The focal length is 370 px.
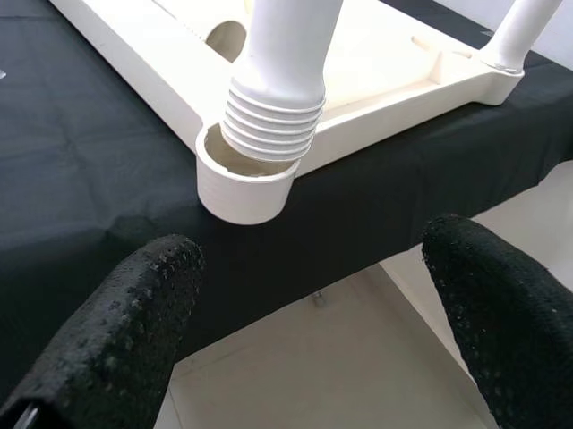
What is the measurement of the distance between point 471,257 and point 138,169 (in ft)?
0.592

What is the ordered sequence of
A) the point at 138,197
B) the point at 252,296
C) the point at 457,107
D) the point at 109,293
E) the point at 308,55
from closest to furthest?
the point at 109,293, the point at 308,55, the point at 138,197, the point at 252,296, the point at 457,107

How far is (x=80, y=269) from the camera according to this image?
17.5 centimetres

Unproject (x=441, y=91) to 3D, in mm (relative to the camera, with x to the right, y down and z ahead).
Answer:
(134, -108, 321)

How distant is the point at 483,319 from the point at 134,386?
6.8 centimetres

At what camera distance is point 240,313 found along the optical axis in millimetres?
257

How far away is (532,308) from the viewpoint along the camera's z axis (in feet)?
0.207

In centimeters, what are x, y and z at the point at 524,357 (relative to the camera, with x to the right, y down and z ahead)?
(4.1, 2.5, 6.4)

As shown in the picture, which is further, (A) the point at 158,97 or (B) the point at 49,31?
(B) the point at 49,31

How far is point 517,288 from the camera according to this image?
6.7cm

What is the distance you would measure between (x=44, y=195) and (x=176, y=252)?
0.135 metres

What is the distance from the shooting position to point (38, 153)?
19.7 centimetres

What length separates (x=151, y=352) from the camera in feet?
0.226

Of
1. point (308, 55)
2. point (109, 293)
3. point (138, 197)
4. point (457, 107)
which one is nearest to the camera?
point (109, 293)

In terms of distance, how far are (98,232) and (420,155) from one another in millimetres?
244

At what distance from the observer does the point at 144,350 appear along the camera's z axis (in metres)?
0.066

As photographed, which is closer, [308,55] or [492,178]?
[308,55]

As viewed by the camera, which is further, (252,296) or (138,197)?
(252,296)

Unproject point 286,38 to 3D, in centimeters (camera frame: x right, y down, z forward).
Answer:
(-0.1, -6.8, 14.1)

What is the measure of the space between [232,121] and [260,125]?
0.018 m

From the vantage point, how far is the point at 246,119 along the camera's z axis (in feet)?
0.532

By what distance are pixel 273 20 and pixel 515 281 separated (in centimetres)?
12.2

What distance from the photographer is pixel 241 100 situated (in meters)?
0.157
